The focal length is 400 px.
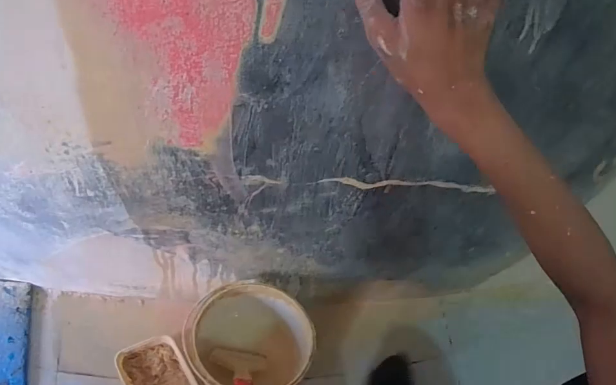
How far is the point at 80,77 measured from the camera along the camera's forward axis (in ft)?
0.950

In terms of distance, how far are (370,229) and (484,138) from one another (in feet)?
0.967

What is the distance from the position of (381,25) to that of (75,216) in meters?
0.441

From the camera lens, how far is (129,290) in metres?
0.669

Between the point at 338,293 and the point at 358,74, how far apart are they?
527 millimetres

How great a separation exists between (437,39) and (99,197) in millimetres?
402

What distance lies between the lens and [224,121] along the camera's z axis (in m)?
0.356

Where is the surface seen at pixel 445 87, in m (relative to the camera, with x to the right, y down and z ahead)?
(0.100, -0.074, 0.267)

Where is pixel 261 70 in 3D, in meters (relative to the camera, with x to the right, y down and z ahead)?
(-0.038, -0.099, 0.313)

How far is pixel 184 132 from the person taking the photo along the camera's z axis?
0.362 metres

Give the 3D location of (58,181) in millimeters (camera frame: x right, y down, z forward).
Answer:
(-290, -7, 399)

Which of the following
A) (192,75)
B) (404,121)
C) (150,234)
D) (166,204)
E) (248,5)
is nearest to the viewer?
(248,5)

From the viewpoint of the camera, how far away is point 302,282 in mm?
687

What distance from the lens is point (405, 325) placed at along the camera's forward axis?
2.583ft

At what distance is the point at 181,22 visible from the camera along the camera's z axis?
26.6cm

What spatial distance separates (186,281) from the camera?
0.642 meters

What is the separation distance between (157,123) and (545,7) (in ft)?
1.207

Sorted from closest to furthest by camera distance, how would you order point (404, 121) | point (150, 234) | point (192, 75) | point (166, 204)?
point (192, 75)
point (404, 121)
point (166, 204)
point (150, 234)

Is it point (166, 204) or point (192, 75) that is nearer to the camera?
point (192, 75)

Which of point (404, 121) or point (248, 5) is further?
point (404, 121)

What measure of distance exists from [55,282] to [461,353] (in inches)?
32.27

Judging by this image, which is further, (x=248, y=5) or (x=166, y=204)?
(x=166, y=204)

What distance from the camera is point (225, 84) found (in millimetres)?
320
